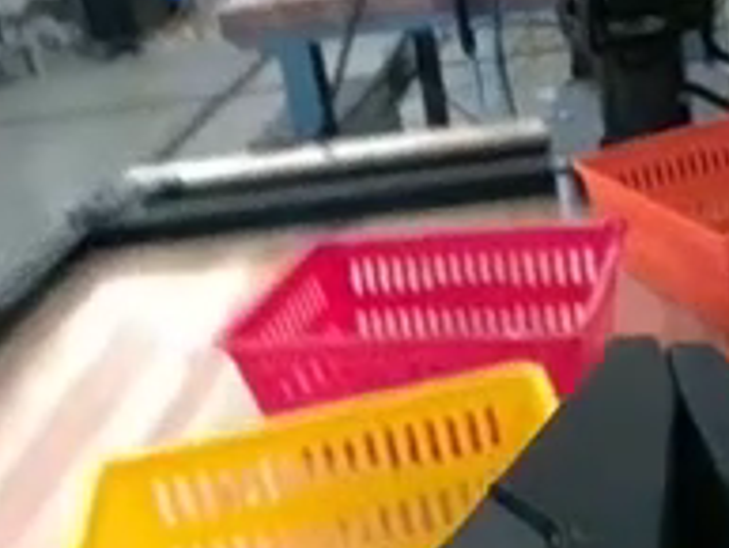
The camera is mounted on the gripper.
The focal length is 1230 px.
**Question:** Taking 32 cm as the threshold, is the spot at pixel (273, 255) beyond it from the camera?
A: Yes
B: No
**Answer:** A

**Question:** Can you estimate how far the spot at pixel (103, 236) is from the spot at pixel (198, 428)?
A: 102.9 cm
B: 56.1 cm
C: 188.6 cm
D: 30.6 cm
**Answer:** D

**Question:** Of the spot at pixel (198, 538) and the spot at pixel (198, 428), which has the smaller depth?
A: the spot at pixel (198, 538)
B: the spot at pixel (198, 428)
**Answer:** A

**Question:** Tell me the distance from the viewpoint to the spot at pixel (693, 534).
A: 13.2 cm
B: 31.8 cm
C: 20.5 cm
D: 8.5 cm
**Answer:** D

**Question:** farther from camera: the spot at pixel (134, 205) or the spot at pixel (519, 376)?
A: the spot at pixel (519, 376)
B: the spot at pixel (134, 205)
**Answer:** B

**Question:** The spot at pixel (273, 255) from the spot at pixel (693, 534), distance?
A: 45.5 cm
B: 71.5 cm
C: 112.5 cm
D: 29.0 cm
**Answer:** B

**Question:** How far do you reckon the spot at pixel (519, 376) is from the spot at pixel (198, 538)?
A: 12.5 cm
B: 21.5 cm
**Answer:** A

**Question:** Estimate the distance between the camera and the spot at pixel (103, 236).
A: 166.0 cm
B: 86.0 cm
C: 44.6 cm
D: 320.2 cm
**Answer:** B

